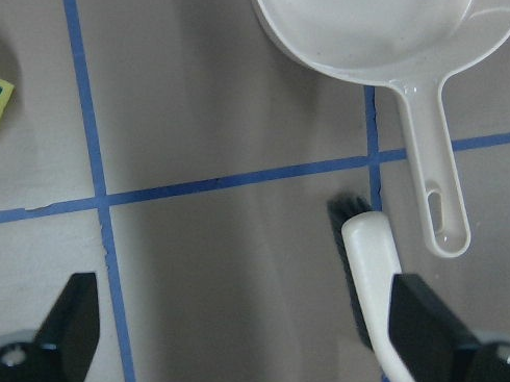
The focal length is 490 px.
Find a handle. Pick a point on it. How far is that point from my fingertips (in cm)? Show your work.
Where the fingertips would meet: at (243, 287), depth: about 15.9 cm
Handle: at (445, 230), depth: about 35.3 cm
Forward = object depth - fingertip depth = 35.3 - 15.9 = 19.4 cm
Right of the fingertips: about 16.1 cm
Down from the fingertips: about 0.6 cm
Straight-line distance = sqrt(forward^2 + right^2 + down^2) = sqrt(19.4^2 + 16.1^2 + 0.6^2) = 25.2 cm
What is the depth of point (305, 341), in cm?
45.3
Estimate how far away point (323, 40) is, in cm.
40.7
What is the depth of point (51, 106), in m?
0.397
